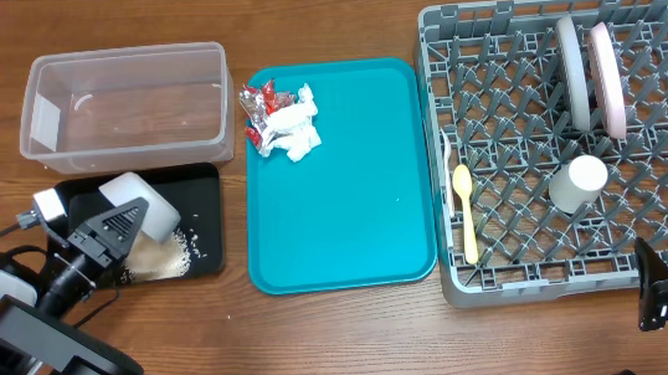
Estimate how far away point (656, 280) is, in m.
0.45
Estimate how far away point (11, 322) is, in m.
0.43
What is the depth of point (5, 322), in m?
0.43
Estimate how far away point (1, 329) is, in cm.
43.2
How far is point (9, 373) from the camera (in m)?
0.46
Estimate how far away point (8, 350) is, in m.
0.46
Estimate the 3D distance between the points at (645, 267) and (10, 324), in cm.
50.4
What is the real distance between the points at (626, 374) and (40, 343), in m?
0.64
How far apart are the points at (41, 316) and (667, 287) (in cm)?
49.4
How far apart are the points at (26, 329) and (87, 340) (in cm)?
4.6
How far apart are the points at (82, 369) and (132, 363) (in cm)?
4.9
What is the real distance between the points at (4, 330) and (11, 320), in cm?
0.8
